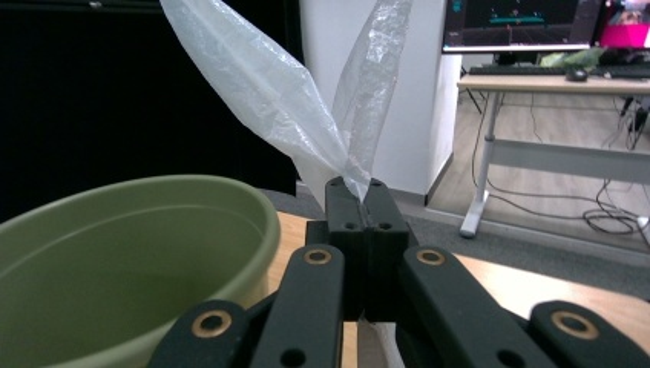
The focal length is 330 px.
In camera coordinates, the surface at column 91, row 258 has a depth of 30 centimetres.
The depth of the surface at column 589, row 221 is 168 centimetres.
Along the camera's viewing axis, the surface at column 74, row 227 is 29 centimetres out.
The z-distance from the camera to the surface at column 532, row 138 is 284 centimetres.
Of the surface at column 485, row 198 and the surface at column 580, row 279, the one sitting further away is the surface at column 485, row 198.
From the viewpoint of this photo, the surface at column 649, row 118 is 295 centimetres away.
